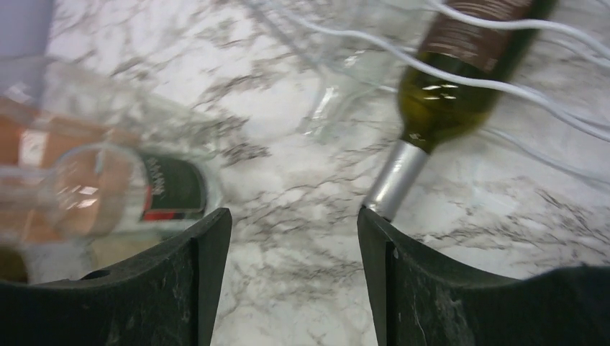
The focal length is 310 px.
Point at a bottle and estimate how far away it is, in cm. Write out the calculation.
Position in the image: (113, 189)
Opposite edges: (107, 142), (112, 233)
Span in the image = sqrt((112 - 107)^2 + (233 - 142)^2) = 91 px
True span ≈ 8.1 cm
Distance = focal length * true span / span in the image = 310 * 8.1 / 91 = 27.6 cm
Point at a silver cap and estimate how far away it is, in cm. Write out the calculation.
Position in the image: (407, 158)
Opposite edges: (380, 171), (409, 187)
Span in the image = sqrt((409 - 380)^2 + (187 - 171)^2) = 33 px
True span ≈ 2.6 cm
Distance = focal length * true span / span in the image = 310 * 2.6 / 33 = 24.4 cm
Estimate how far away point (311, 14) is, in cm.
35.6
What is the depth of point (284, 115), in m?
0.357
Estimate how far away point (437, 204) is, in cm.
27.8
